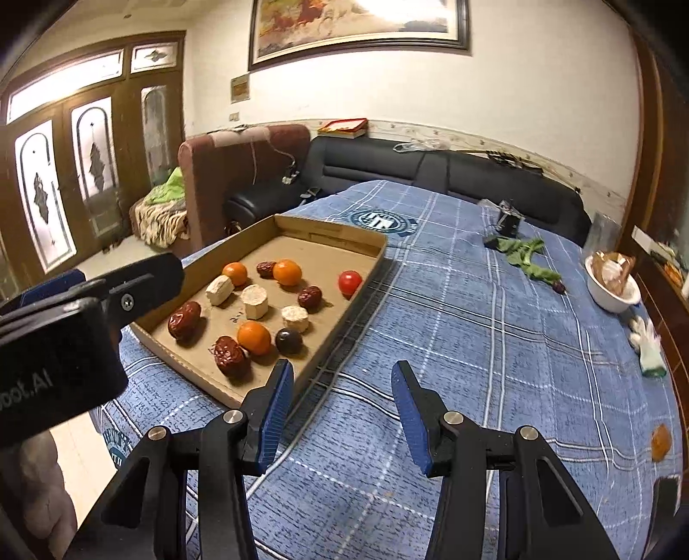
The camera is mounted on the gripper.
ok so point (557, 322) and point (162, 196), which one is further away from the camera in this shot
Answer in a sentence.
Answer: Point (162, 196) is the farther one.
So how far away from us is point (160, 138) in this picture? Tell me briefly.
Answer: Close to 2.27m.
Check: point (211, 205) nearer than 0.6m to camera? Reply YES or NO.
Answer: NO.
Depth check: which is nearer the camera, point (127, 398) or point (556, 390)? Answer in a sentence.
Answer: Point (127, 398) is nearer the lens.
